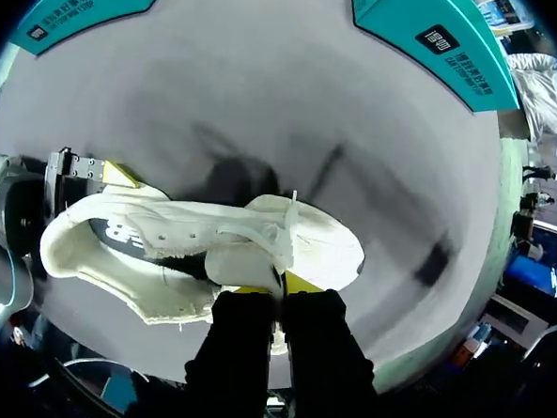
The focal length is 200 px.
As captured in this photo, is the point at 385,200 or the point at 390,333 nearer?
the point at 385,200

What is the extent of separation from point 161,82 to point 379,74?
0.269m

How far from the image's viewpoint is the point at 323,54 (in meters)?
0.180

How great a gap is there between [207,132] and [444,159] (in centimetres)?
35.6

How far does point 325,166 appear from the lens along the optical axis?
20.6 centimetres

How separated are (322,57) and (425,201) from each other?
24.8 cm

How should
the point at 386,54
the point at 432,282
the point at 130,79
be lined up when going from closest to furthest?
the point at 130,79 → the point at 386,54 → the point at 432,282

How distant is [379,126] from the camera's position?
208mm

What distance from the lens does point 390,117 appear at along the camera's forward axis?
209mm

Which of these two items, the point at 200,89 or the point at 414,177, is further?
the point at 414,177

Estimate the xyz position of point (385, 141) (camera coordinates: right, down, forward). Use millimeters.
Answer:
(135, -83, 214)

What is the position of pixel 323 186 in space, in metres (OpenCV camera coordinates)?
(0.048, -0.024, 0.209)

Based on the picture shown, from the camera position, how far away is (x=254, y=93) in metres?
0.178

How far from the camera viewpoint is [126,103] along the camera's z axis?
0.151 metres

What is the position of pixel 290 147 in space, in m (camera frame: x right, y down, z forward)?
(0.012, -0.062, 0.196)

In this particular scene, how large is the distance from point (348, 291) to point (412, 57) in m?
0.379

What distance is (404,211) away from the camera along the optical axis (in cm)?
23.8

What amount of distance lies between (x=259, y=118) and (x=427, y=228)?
0.297m

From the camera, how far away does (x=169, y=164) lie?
0.177 metres

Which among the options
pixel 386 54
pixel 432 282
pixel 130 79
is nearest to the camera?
pixel 130 79

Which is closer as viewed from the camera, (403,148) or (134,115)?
(134,115)

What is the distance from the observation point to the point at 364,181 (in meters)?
0.218

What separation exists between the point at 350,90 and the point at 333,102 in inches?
1.24
